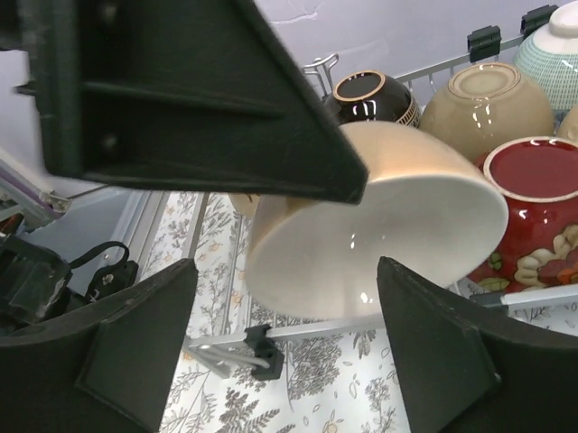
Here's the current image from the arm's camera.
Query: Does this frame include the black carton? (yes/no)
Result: No.
